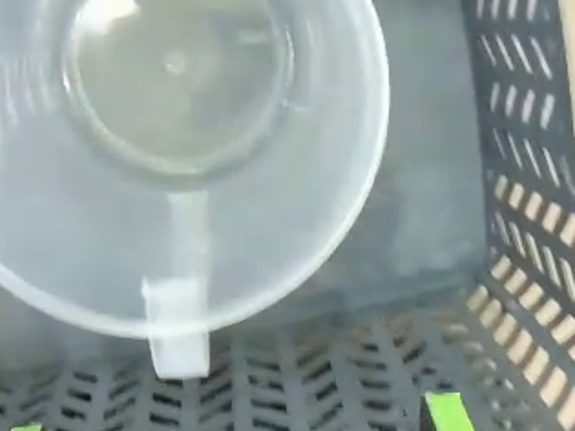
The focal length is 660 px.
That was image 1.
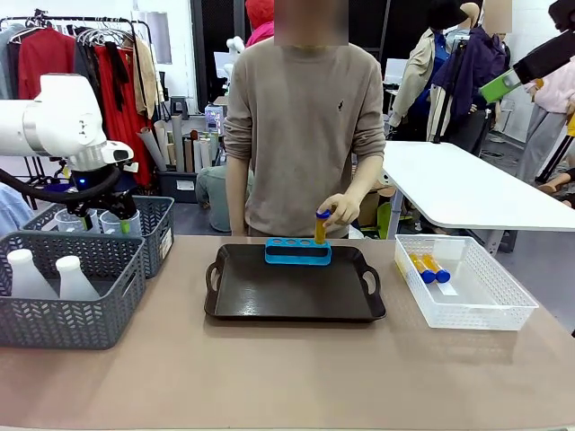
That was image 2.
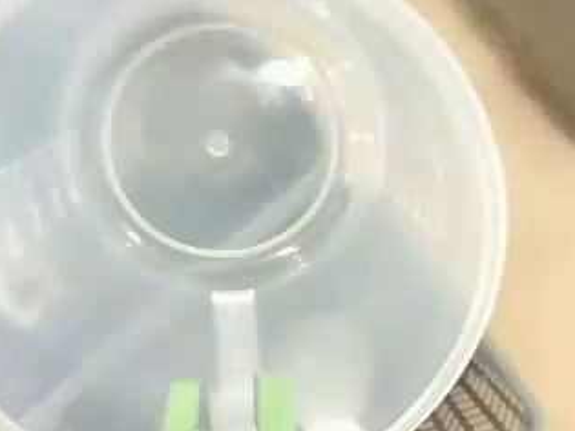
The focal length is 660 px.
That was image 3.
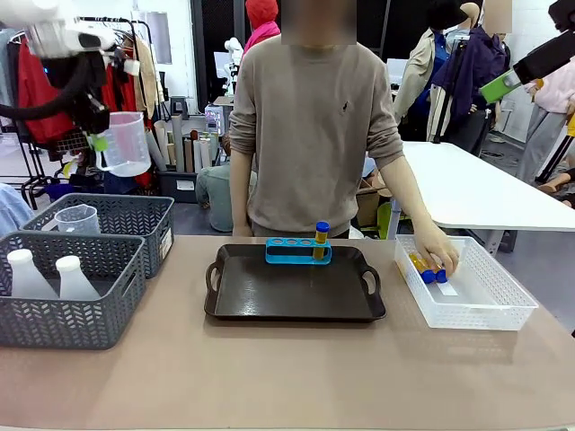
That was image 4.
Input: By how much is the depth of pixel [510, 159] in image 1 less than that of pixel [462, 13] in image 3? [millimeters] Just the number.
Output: 242
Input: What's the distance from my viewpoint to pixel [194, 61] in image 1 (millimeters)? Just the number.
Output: 227
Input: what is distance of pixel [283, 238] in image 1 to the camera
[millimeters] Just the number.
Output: 143
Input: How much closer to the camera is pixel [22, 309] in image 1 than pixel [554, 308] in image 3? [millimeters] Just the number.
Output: 267
